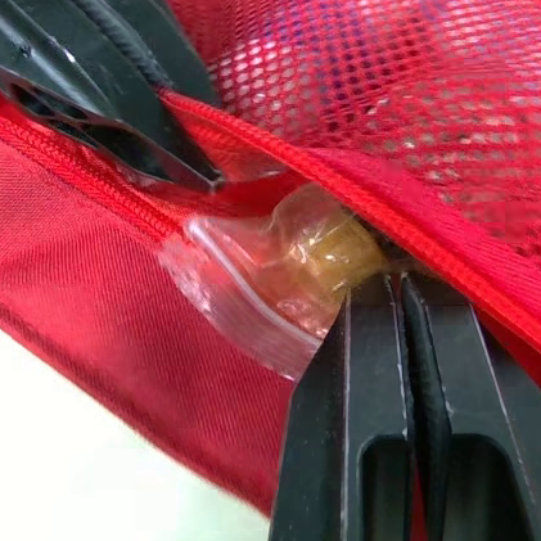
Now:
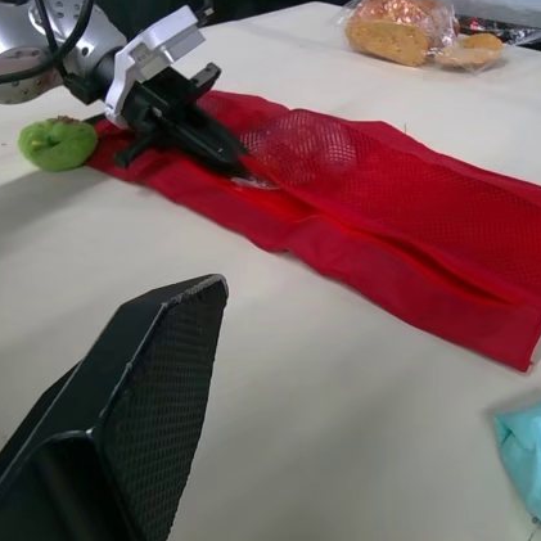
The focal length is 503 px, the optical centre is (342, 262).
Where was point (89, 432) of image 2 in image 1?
on the gripper
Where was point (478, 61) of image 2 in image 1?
out of view
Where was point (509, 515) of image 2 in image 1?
out of view
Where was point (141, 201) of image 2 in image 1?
out of view
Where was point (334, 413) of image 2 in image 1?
out of view
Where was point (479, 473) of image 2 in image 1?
out of view
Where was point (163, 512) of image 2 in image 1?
on the gripper
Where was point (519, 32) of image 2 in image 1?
out of view
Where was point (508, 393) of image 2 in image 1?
out of view
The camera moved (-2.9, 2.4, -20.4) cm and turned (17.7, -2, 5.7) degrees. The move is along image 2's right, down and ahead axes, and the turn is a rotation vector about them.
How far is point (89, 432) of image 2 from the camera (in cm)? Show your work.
Match in image 1: it moves with the camera, so can't triangulate
Depth: about 5.7 cm
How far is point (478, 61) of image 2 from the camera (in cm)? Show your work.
Match in image 1: out of view, so can't triangulate
Depth: about 59.9 cm
